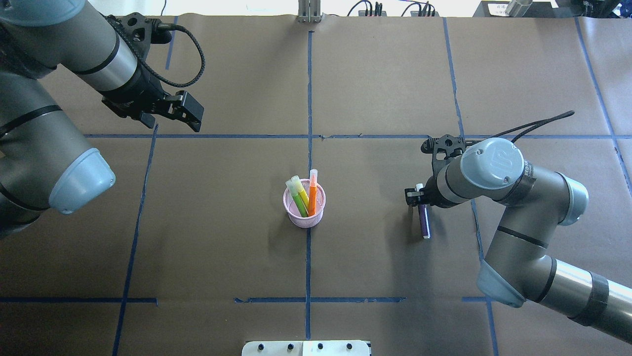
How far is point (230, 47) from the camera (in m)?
0.990
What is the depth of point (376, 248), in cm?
79.5
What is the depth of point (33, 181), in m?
0.379
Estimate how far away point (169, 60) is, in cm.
97.6
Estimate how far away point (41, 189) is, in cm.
38.4
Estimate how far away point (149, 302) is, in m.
0.750
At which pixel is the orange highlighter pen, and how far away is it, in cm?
(312, 183), 74.1 cm
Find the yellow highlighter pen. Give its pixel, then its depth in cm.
(299, 186), 75.0 cm
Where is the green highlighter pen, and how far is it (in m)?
(290, 185), 0.736 m
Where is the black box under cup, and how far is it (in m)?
(537, 9), 1.106 m
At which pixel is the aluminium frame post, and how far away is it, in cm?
(309, 11), 99.2 cm
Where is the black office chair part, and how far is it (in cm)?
(588, 8), 117.0 cm
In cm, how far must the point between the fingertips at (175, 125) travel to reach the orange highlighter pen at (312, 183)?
29.4
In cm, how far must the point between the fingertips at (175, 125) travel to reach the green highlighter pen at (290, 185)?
25.5
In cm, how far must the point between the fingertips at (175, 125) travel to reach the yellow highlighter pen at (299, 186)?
27.7
